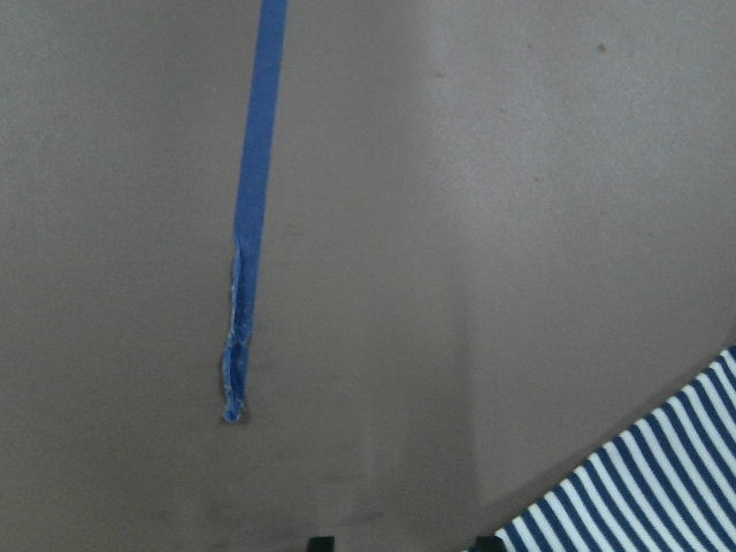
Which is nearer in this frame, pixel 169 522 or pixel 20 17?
pixel 169 522

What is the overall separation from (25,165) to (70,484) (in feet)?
0.362

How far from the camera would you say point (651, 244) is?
0.182m

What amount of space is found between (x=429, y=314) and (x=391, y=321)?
1.3 centimetres

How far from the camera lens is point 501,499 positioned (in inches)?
6.52

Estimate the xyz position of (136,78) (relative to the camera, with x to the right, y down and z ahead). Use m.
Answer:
(-0.085, -0.073, 0.195)

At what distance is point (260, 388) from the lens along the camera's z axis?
0.172 m

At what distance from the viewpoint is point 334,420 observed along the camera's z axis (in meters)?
0.170

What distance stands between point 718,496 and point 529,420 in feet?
0.202

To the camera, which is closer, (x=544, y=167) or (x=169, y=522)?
(x=169, y=522)

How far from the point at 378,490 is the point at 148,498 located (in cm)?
7.1

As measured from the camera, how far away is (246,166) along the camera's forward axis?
18.8cm

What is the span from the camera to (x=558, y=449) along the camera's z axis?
169 millimetres

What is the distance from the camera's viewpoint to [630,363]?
0.571 ft

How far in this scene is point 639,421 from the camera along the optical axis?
0.556 ft

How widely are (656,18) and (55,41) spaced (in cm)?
22.4

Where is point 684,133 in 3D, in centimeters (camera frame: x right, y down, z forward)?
(11.3, -5.2, 19.0)

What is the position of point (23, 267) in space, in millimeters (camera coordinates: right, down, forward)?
(-117, -4, 181)

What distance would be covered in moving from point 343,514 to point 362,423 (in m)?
0.028

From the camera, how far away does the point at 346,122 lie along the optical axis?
19.1cm

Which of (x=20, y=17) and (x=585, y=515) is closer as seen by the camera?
(x=585, y=515)
